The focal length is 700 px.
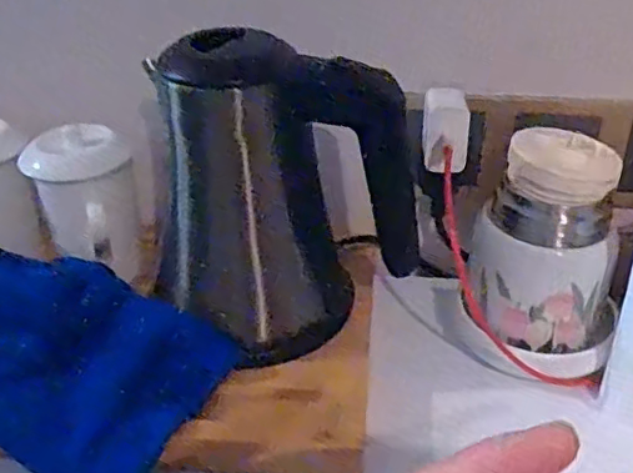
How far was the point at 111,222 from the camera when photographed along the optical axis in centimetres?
54.2

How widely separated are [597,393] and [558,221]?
123 mm

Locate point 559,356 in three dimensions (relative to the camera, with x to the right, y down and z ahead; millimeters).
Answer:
(165, 81, 472)

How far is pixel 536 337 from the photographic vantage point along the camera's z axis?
0.479m

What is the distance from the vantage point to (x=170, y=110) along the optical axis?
0.426m

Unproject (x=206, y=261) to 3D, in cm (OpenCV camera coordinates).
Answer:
(-7.5, 1.7, 47.8)

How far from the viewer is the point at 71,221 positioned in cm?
51.9

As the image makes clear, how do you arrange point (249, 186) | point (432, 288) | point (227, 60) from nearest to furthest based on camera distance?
point (227, 60)
point (249, 186)
point (432, 288)

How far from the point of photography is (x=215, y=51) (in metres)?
0.408

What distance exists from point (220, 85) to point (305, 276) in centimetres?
14.4

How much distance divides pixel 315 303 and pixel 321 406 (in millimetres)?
74

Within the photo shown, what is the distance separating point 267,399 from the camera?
17.22 inches

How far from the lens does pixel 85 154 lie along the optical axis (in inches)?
20.42

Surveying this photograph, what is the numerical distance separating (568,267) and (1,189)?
1.403 feet

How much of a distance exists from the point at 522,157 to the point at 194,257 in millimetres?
229

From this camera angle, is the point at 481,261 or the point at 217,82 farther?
the point at 481,261

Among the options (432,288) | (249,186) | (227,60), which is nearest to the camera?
(227,60)

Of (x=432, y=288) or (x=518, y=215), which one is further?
(x=432, y=288)

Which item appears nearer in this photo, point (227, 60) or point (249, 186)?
point (227, 60)

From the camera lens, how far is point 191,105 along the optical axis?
42.7 cm

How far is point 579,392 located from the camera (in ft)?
1.575

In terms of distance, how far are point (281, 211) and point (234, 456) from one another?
0.158m

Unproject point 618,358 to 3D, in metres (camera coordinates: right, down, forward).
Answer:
(0.198, 0.080, 0.456)
